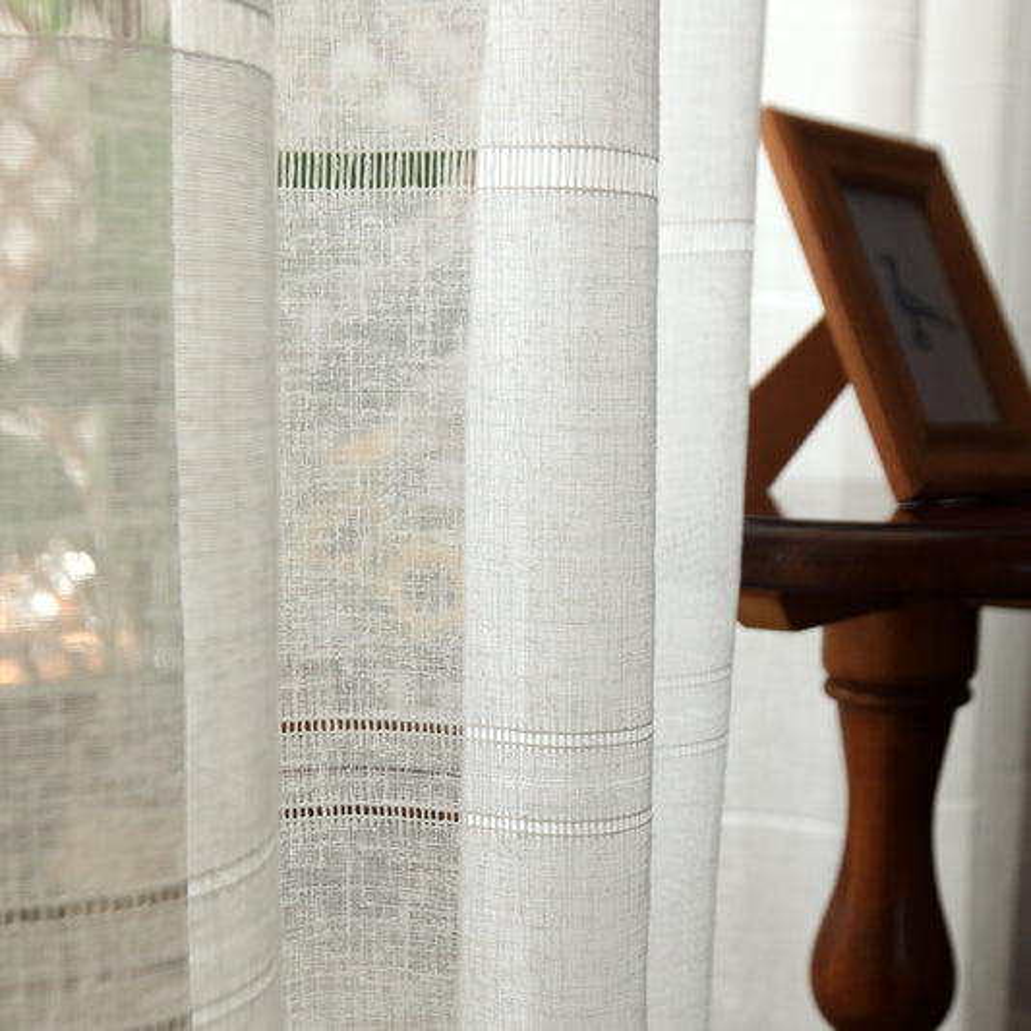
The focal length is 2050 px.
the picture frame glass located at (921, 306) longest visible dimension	5.5 in
